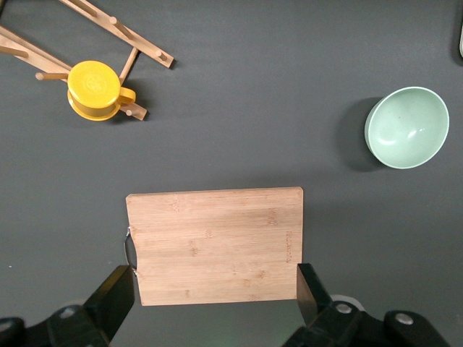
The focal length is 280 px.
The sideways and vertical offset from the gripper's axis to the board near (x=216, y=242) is 2.4 centimeters left and 9.9 centimeters down.
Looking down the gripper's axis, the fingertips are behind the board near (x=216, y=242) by 37.5 centimeters.
